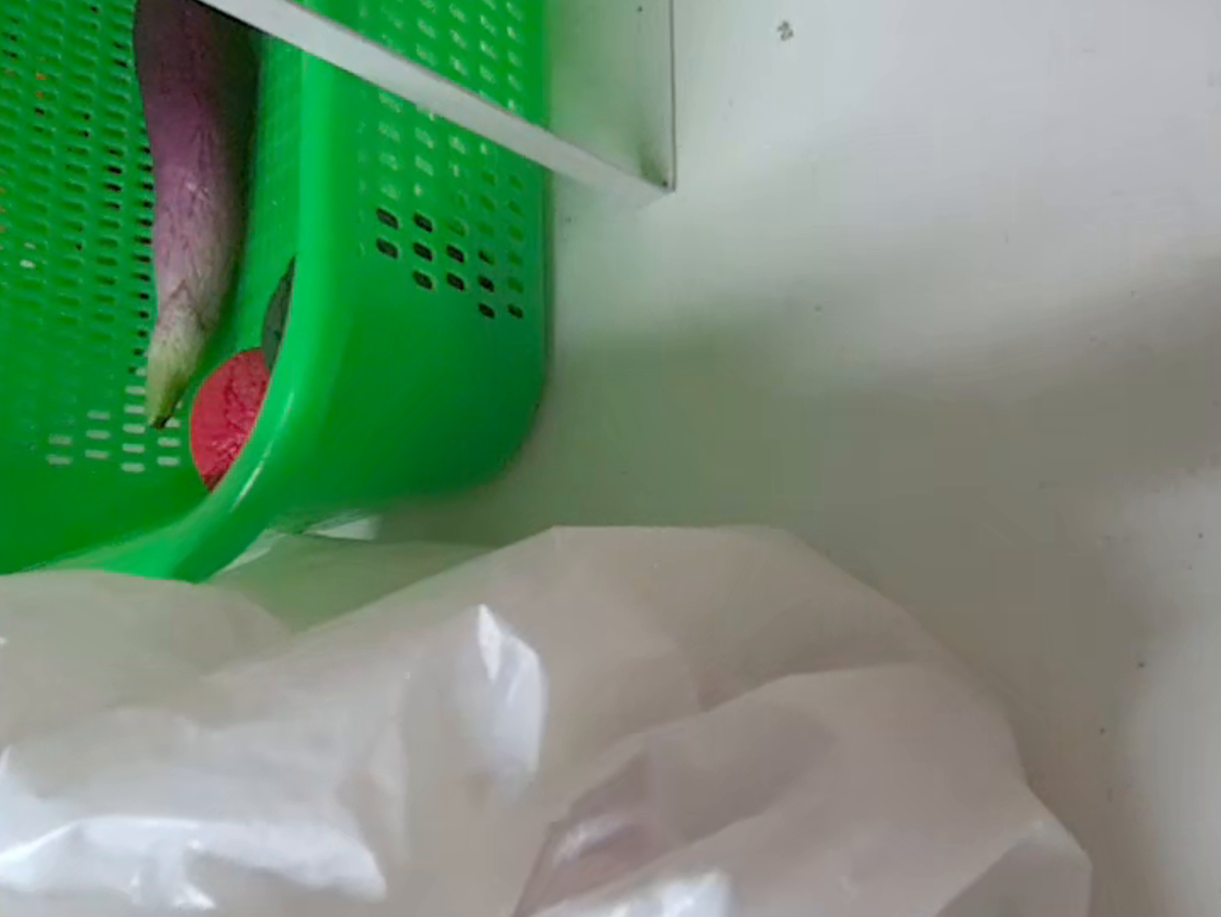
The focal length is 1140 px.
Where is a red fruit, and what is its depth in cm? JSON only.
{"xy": [199, 432], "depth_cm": 34.6}
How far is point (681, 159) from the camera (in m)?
0.314
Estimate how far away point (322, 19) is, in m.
0.232
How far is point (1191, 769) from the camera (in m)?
0.211
